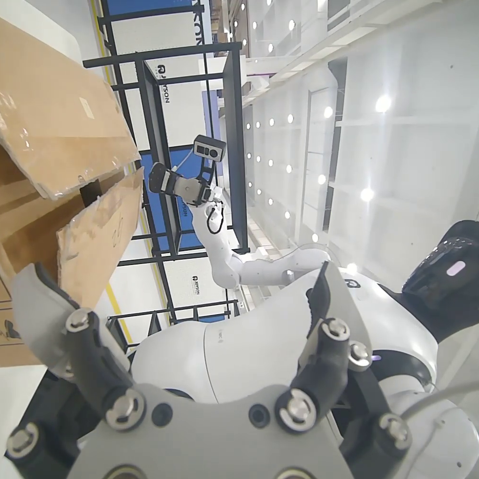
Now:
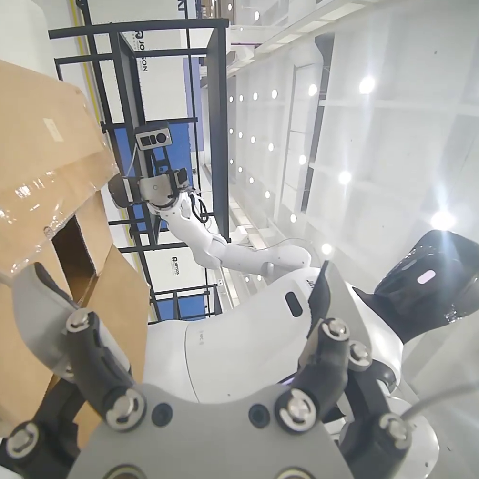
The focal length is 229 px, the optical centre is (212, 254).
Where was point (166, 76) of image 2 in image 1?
[187, 107]
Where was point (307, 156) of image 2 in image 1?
[326, 175]
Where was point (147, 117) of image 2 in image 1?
[170, 146]
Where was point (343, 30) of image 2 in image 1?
[356, 53]
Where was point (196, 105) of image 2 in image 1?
[214, 133]
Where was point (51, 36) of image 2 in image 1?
[84, 66]
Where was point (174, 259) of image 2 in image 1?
[194, 278]
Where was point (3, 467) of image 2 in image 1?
hidden
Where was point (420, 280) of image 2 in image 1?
[449, 272]
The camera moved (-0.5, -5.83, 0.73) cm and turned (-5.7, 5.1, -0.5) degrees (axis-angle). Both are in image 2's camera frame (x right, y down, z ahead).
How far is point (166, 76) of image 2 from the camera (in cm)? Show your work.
Same point in image 1: (187, 107)
Lens distortion: too large to triangulate
Depth by eye ≈ 243.0 cm
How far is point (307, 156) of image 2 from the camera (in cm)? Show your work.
Same point in image 1: (326, 175)
Lens distortion: small
With the camera's turn undone = (326, 175) rotated by (5.7, -5.1, 0.5) degrees = (306, 153)
Disparity in y = 153 - 156 = -3 px, too small to triangulate
Depth by eye ≈ 547.3 cm
